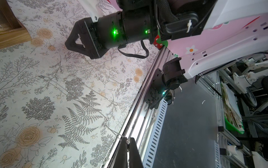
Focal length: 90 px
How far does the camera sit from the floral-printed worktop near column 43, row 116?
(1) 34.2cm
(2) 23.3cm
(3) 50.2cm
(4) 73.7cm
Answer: 2
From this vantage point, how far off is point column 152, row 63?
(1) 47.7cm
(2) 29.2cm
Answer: 1
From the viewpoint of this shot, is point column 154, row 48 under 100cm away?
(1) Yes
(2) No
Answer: 1
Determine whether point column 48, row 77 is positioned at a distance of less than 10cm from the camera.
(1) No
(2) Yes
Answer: 1
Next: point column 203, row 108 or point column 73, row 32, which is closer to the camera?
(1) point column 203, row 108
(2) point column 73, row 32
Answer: 2
